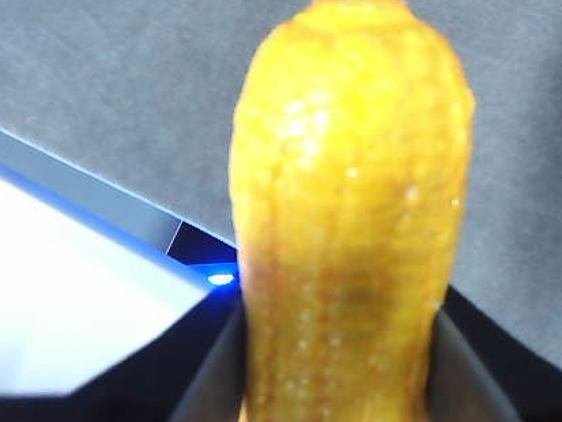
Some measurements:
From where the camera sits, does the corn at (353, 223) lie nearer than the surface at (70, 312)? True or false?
True.
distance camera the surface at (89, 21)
34.1 centimeters.
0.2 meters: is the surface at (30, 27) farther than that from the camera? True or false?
True.
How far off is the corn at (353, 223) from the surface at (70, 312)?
29.1 centimeters.
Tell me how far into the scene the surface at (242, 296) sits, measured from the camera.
11.5 centimeters.
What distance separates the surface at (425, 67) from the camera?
9.3 centimeters.
